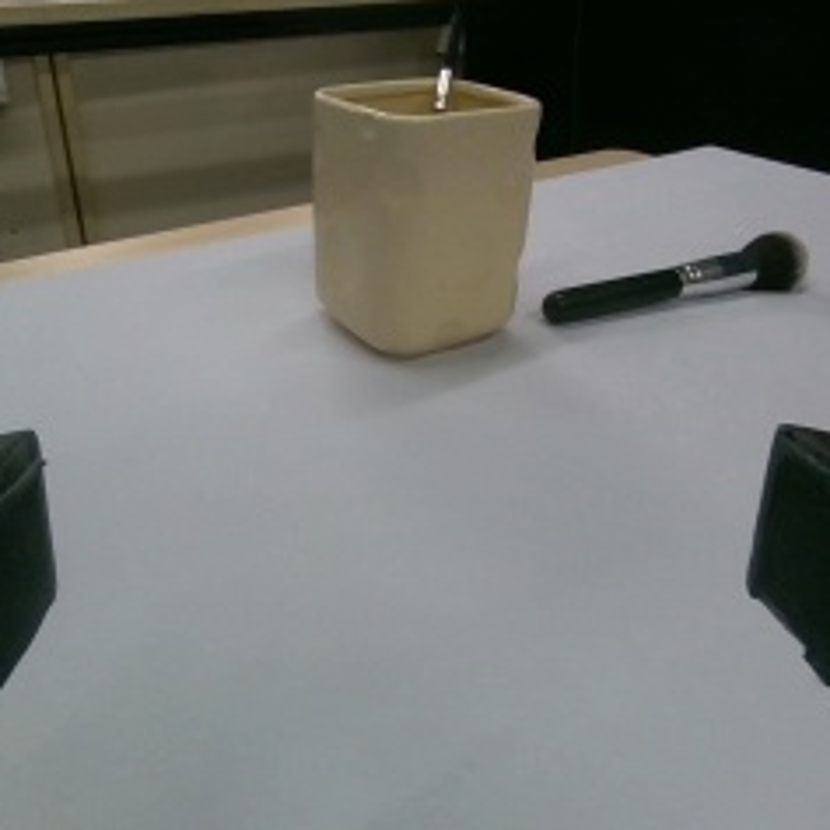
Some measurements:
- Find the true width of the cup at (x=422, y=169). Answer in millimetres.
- The cup at (x=422, y=169): about 95 mm.
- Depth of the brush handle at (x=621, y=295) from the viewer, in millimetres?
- Maybe 388 mm.
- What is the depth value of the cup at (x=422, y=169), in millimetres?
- Looks like 301 mm.
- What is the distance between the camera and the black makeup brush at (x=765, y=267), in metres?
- The camera is 0.410 m from the black makeup brush at (x=765, y=267).
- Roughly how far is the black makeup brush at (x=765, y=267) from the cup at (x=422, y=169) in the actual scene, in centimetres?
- Around 22.9 cm, point to point.
